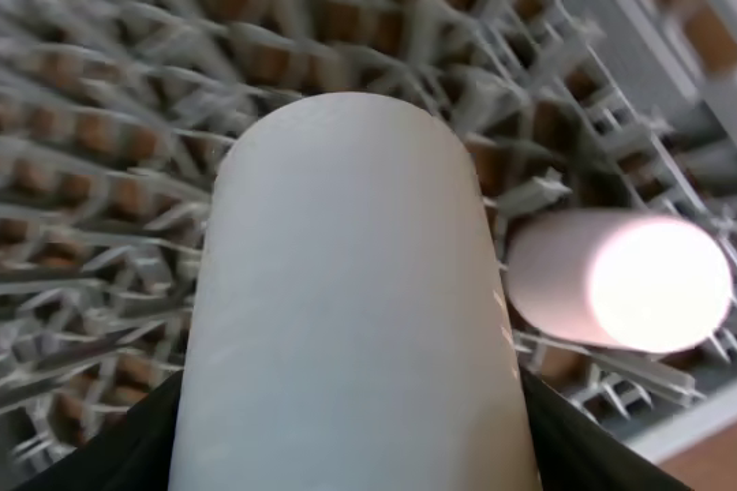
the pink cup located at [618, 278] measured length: 10.8 centimeters
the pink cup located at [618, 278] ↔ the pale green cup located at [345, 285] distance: 15.4 centimeters
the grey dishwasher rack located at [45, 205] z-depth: 30.7 centimeters
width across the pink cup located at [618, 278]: 5.9 centimeters
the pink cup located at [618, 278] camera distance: 17.7 centimeters
